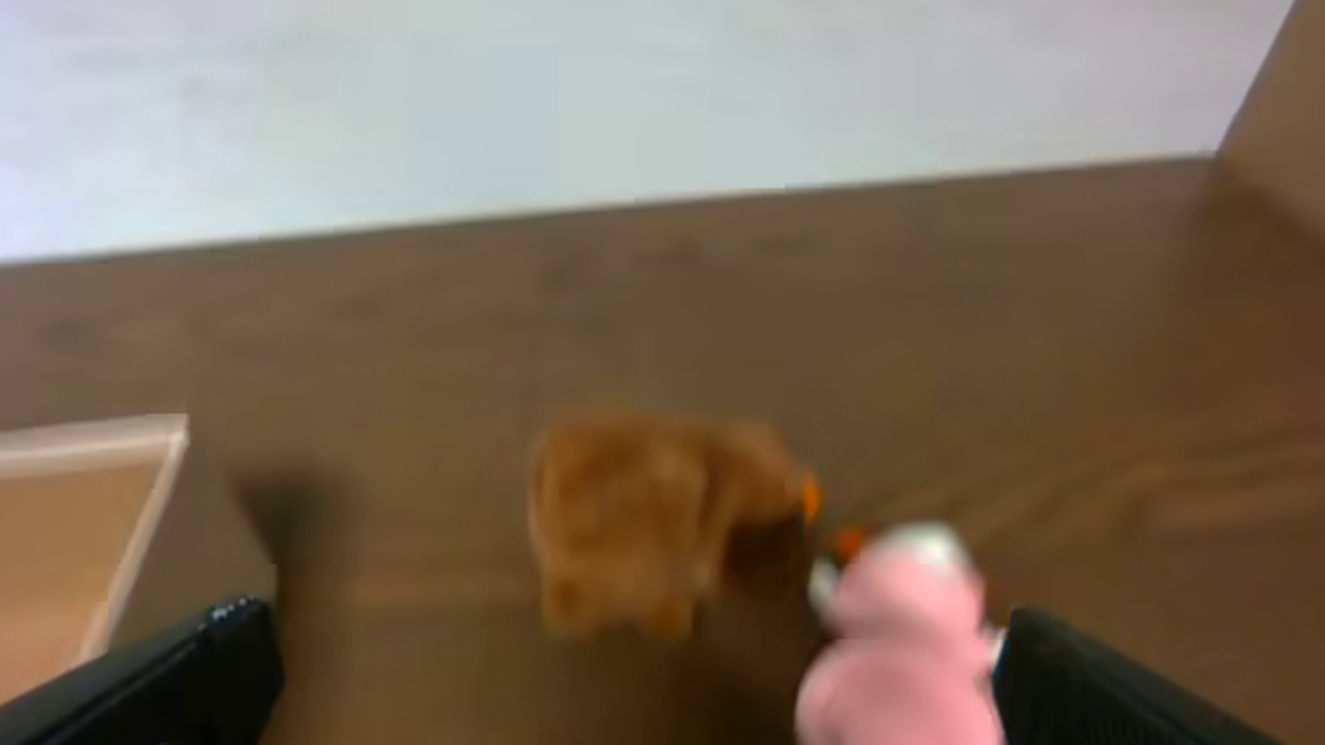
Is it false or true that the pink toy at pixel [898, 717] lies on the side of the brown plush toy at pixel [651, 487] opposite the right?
false

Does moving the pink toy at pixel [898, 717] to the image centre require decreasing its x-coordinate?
yes

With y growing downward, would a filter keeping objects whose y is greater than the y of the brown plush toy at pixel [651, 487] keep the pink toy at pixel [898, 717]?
yes

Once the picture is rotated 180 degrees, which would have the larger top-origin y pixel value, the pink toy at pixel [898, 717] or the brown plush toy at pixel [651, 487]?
the brown plush toy

